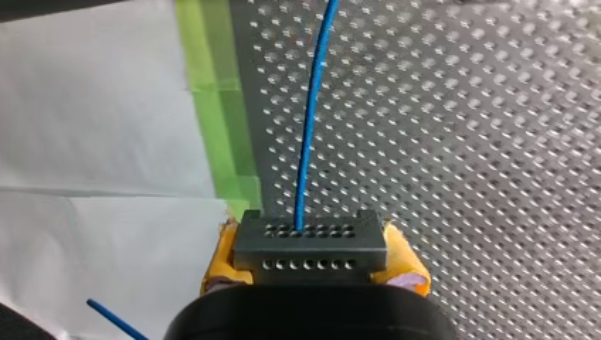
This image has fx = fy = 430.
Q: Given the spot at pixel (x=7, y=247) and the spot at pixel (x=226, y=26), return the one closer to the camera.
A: The spot at pixel (x=226, y=26)
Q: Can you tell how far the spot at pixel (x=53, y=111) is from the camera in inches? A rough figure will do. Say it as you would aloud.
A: Eighteen inches
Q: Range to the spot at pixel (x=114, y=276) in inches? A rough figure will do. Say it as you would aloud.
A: Twenty-two inches
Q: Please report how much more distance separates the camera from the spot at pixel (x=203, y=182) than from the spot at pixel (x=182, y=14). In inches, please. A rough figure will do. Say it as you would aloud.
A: Three inches
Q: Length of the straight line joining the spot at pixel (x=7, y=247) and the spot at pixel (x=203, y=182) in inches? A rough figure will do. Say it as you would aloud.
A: Twelve inches
